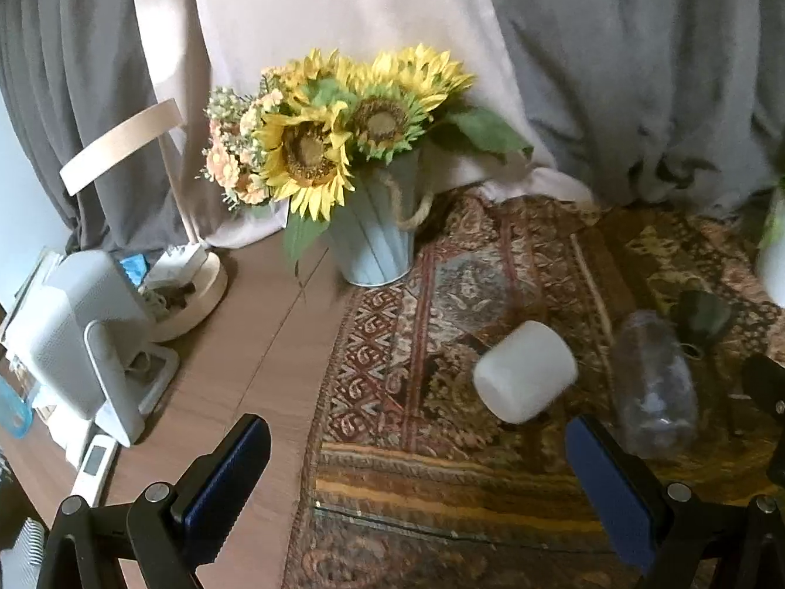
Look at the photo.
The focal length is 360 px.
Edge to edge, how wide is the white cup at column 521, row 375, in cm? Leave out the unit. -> 8.1
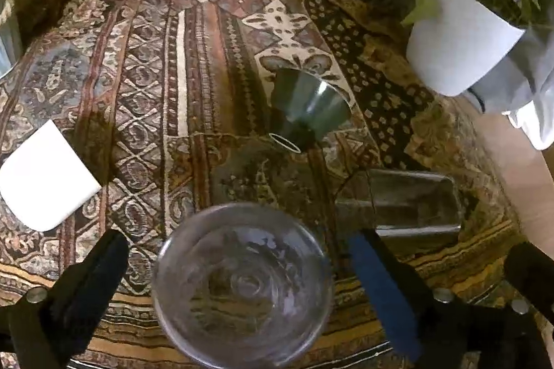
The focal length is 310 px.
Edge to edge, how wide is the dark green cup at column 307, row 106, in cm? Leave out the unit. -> 6.5
